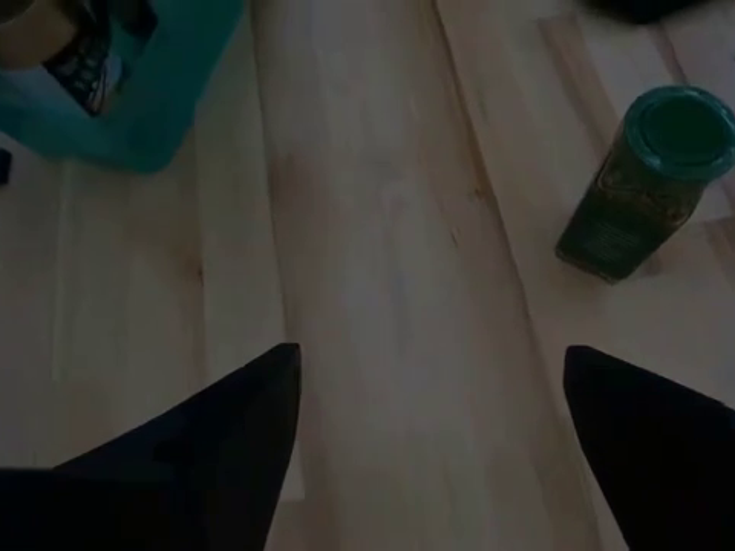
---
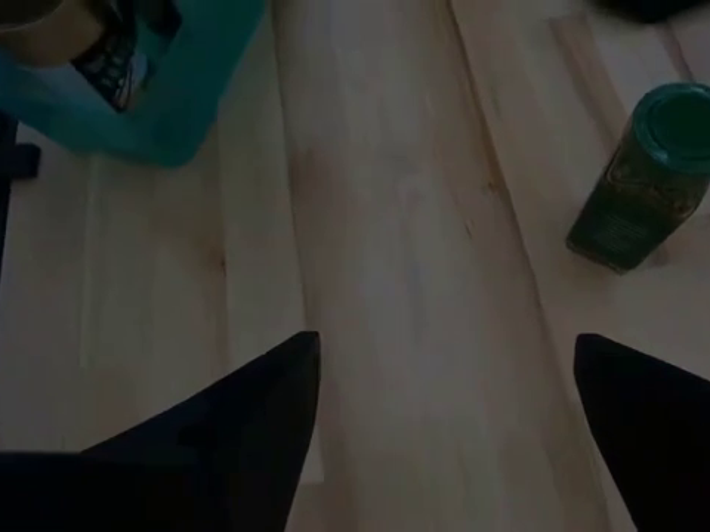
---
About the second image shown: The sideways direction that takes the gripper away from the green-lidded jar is left.
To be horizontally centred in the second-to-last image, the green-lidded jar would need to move left.
